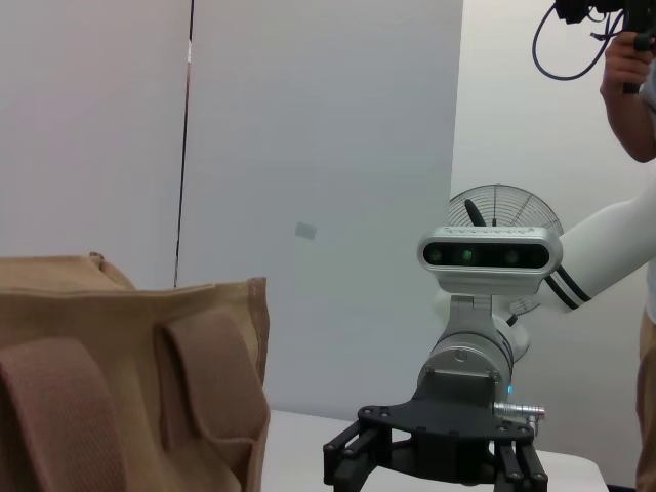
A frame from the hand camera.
Prompt: What is the depth value of the spot at column 371, row 43 in meters?
Response: approx. 0.92 m

Prompt: The spot at column 301, row 101 and the spot at column 503, row 62: which of them is farther from the lens?
Response: the spot at column 503, row 62

Prompt: Estimate depth: the spot at column 505, row 48. Measure in meters.
Response: approx. 2.01 m

Prompt: quick q: the spot at column 279, row 114 under 0.39 m from the cam? (yes/no)
Response: no

Prompt: How far does the spot at column 612, row 182 lie from the point of view of this shot in meters?
Response: approx. 1.93 m

